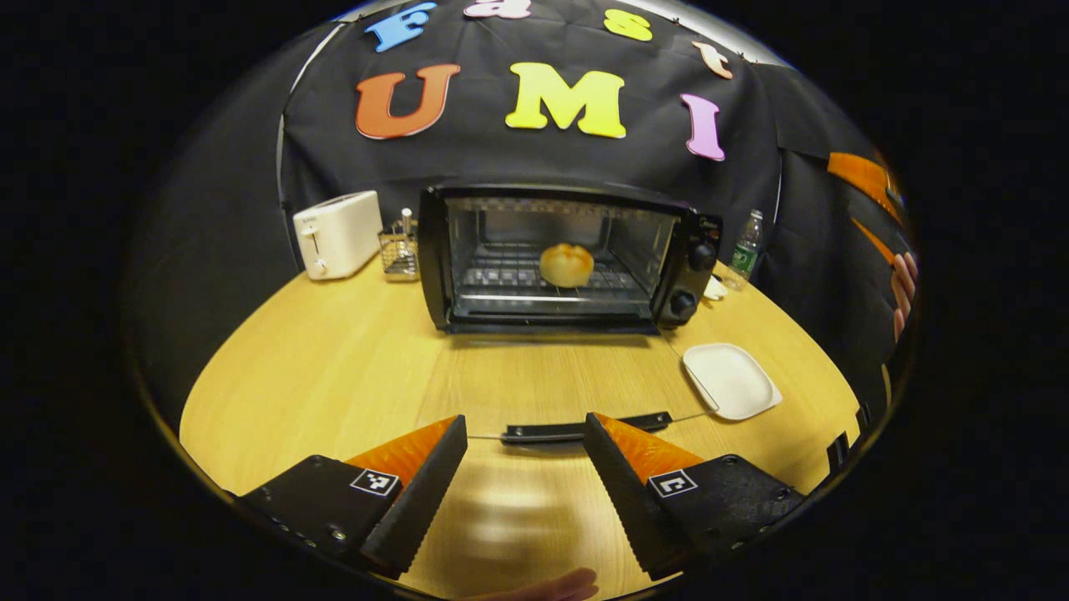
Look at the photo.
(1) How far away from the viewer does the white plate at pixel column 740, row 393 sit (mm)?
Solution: ~220 millimeters
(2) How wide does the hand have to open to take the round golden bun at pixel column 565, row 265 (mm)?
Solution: ~66 millimeters
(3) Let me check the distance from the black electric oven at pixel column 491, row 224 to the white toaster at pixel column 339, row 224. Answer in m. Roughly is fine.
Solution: ~0.28 meters
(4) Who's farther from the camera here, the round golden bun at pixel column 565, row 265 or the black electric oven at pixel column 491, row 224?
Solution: the black electric oven
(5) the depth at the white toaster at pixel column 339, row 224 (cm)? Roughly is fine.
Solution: ~35 centimeters
